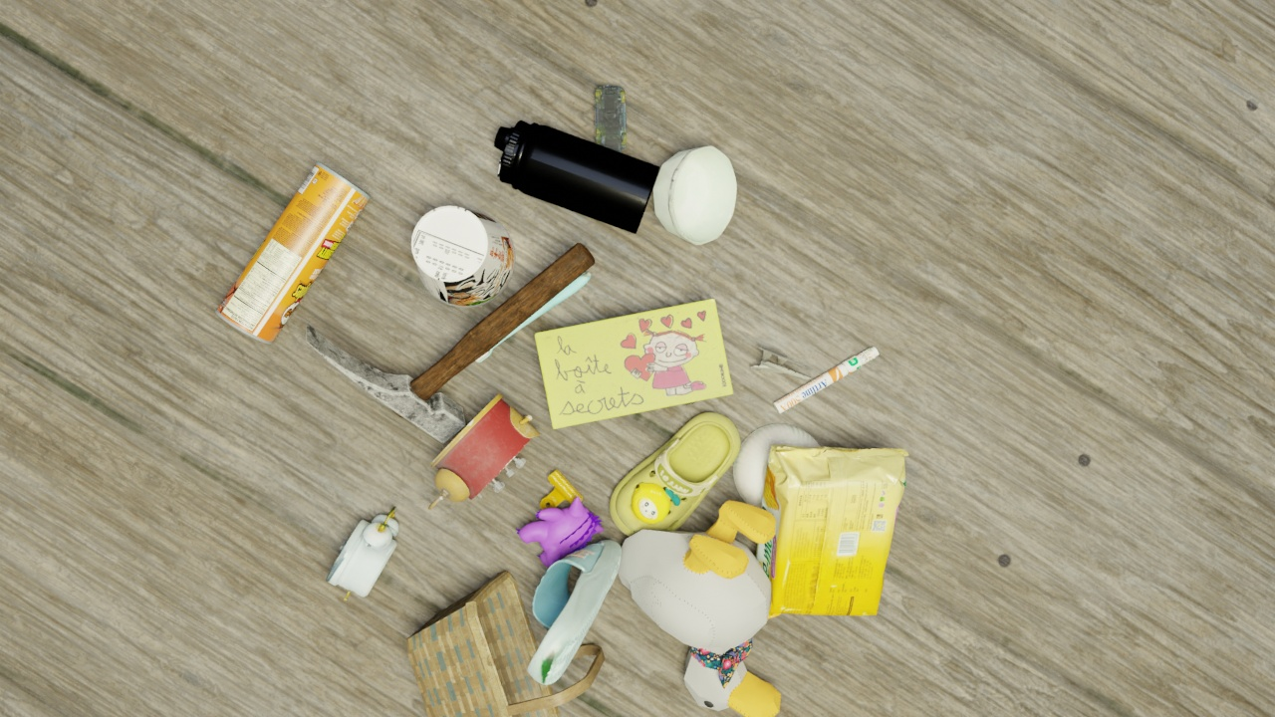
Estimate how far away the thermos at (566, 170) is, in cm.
110.7
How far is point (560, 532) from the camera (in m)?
1.07
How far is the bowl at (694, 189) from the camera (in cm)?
111.2
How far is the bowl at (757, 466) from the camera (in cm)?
111.8
